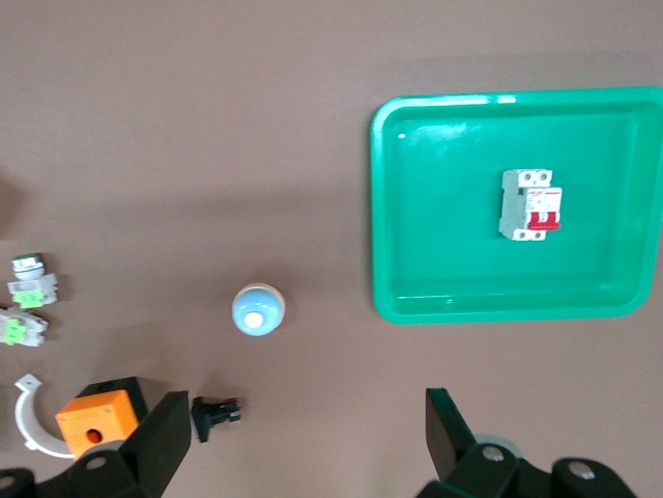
1. what is distance between the spot at pixel (304, 105) and the spot at pixel (363, 111)
In inches, please.
approx. 2.7 in
2. how far is it the spot at pixel (139, 328) to the spot at pixel (431, 221)
In inches, please.
approx. 15.8 in
3. I'd like the distance from the camera to the spot at pixel (139, 328). In inches, please.
approx. 20.6 in
4. So how far away from us is the spot at pixel (268, 265) in this picture? In inches, please.
approx. 19.8 in
5. Estimate depth: the spot at pixel (301, 281). In inches, please.
approx. 20.0 in
6. Say the depth of the spot at pixel (597, 295). In inches, please.
approx. 19.6 in
7. How far from the camera would you say the spot at pixel (304, 105) is? In inches, please.
approx. 17.9 in
